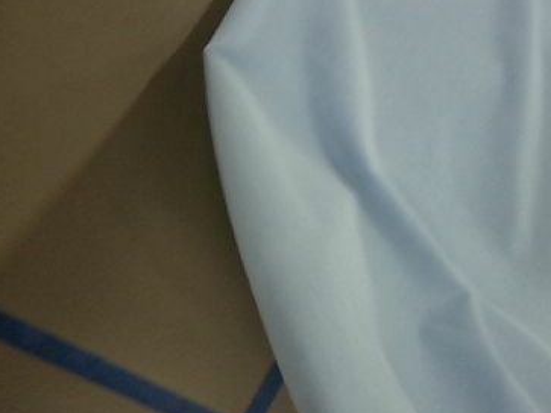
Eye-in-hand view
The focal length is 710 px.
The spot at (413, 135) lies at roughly 344 mm from the camera.
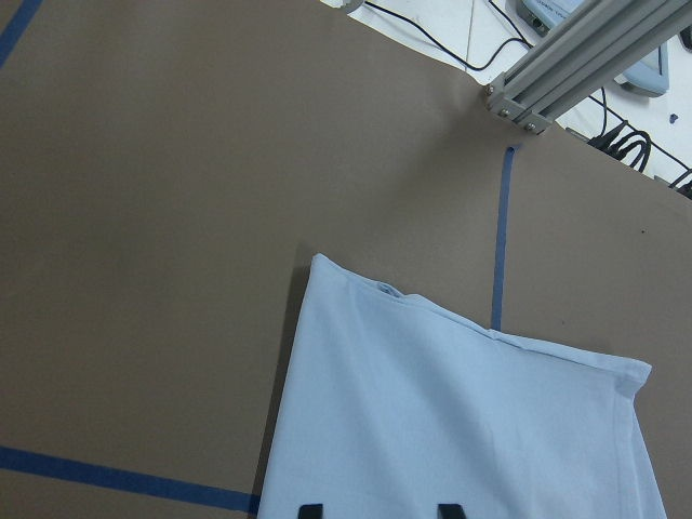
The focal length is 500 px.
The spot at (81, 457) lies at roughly 269 mm from the camera.
